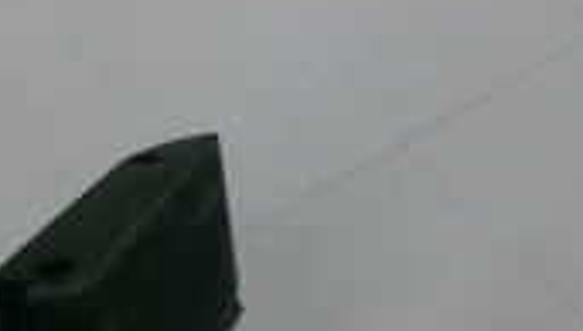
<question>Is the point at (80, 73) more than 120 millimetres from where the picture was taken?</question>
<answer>yes</answer>
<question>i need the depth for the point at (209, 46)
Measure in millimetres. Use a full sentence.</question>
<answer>The distance between the lens and the point at (209, 46) is 251 millimetres.</answer>
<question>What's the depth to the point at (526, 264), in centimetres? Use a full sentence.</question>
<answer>The camera is separated from the point at (526, 264) by 18.2 centimetres.</answer>
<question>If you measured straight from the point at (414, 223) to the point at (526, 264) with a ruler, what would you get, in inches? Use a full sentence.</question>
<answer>The distance from the point at (414, 223) to the point at (526, 264) is 1.3 inches.</answer>
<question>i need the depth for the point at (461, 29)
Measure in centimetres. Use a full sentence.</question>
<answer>Relative to the camera, the point at (461, 29) sits at a depth of 24.5 centimetres.</answer>
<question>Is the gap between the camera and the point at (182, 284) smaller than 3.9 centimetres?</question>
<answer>no</answer>
